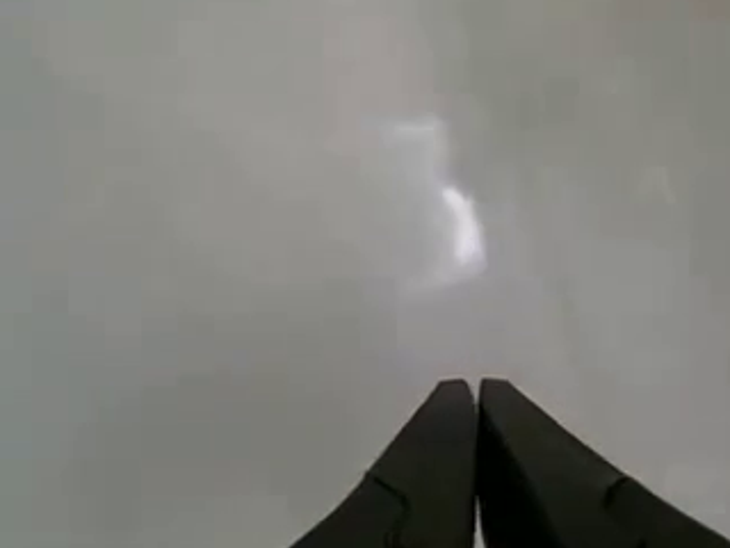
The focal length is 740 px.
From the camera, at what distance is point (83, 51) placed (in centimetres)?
21.3

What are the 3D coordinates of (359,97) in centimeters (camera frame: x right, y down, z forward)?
(-0.1, -5.1, 21.5)

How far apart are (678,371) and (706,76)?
0.294ft

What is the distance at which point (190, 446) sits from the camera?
0.670 feet

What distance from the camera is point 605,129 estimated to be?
217 millimetres

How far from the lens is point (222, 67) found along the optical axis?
0.214 meters

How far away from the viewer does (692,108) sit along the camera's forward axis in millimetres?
218

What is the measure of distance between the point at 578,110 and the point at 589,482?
0.167 m

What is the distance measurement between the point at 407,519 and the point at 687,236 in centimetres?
18.0

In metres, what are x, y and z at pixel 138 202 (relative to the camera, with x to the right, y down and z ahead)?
(-0.063, -0.020, 0.209)

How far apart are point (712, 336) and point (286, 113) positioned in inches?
5.55

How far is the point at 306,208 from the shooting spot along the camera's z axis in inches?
8.31

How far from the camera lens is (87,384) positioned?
0.671 feet

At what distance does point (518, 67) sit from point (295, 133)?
69 millimetres

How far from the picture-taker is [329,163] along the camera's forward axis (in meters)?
0.213

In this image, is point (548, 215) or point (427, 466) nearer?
point (427, 466)

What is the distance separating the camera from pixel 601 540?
60mm

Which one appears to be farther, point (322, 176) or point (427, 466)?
point (322, 176)

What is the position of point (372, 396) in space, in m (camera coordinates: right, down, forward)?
(0.003, 0.034, 0.207)

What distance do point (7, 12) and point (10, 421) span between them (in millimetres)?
113

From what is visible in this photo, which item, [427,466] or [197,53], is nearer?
[427,466]
